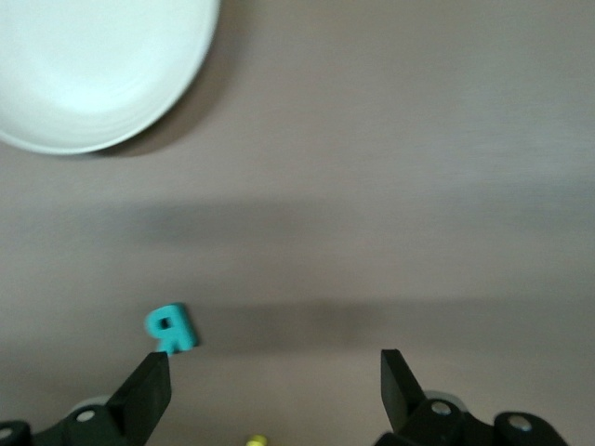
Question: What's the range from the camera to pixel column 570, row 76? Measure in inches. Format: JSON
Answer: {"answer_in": 8.5}

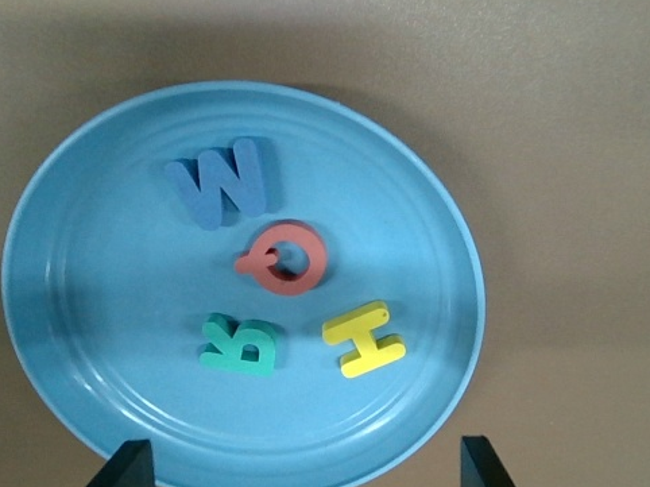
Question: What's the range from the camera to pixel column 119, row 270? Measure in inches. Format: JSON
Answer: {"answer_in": 9.1}

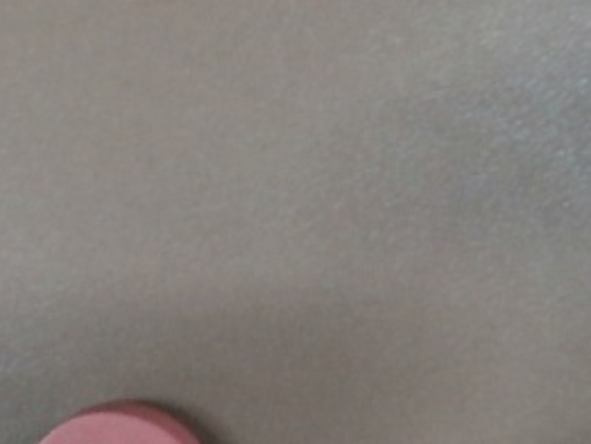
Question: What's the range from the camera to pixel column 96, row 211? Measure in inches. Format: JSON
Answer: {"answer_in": 5.9}

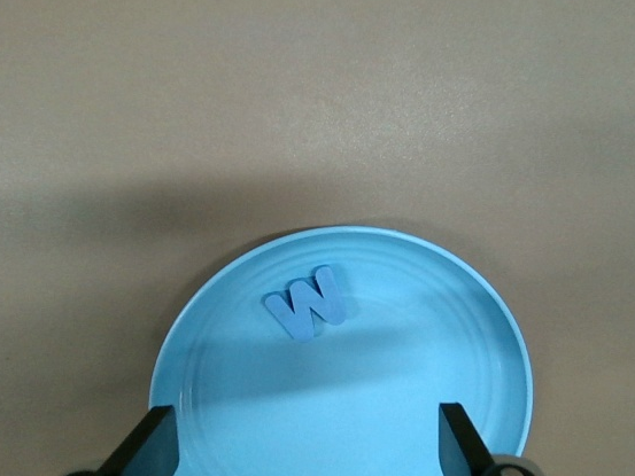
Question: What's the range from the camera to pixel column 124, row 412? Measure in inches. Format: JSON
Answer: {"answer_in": 9.6}

